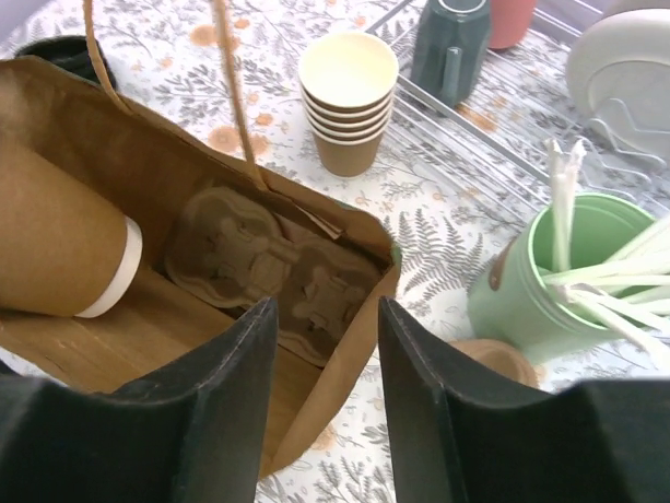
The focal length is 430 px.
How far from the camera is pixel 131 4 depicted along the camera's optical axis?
620 millimetres

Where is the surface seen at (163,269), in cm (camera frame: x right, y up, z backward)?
(-16.4, -1.7, -40.8)

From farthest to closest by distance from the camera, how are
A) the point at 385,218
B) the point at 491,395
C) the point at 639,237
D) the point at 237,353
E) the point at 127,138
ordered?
the point at 385,218 > the point at 639,237 > the point at 127,138 > the point at 237,353 > the point at 491,395

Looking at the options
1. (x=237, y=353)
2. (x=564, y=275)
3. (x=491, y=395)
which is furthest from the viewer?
(x=564, y=275)

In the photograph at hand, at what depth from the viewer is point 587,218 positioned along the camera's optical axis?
0.338m

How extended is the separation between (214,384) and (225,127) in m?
0.505

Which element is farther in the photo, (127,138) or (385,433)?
(385,433)

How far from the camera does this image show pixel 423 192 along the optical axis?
0.494m

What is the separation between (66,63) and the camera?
472 mm

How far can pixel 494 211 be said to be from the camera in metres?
0.484

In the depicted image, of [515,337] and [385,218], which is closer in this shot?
[515,337]

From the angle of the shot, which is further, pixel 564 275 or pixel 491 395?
pixel 564 275

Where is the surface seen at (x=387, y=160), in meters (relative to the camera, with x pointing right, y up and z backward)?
(0.062, 0.108, -0.512)

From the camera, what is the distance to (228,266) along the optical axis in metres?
0.424

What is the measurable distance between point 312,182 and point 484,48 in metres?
0.237

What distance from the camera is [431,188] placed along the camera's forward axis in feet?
1.630

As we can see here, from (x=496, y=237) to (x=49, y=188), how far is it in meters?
0.417

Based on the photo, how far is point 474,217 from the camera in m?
0.482

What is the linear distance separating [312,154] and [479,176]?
19.8cm

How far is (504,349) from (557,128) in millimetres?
311

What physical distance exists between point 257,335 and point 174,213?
313 mm

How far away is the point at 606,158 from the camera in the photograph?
509 mm

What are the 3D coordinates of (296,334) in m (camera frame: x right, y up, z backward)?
(-0.036, -0.077, -0.403)
